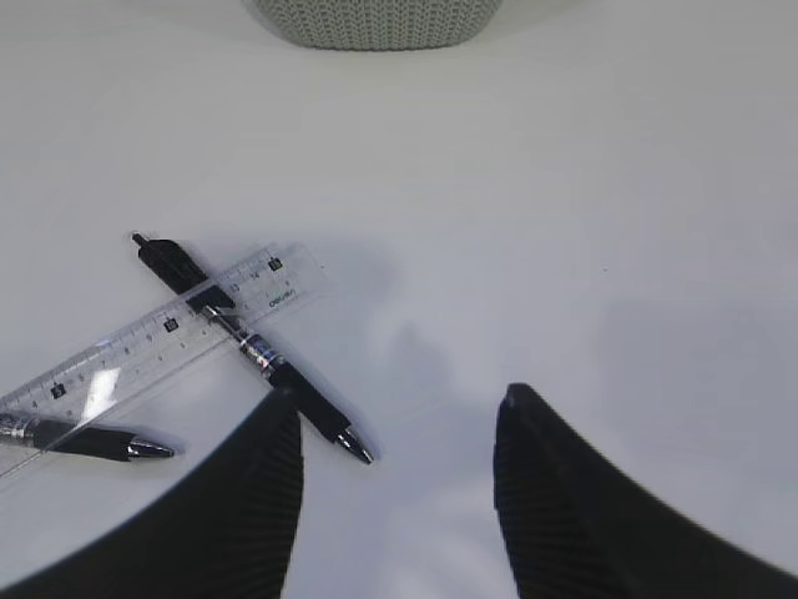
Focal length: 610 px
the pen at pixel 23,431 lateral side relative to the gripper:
left
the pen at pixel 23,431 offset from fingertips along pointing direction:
4.0 inches
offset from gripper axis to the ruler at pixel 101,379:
4.6 inches left, 2.8 inches down
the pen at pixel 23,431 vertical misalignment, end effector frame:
3.3 inches down
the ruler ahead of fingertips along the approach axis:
4.6 inches
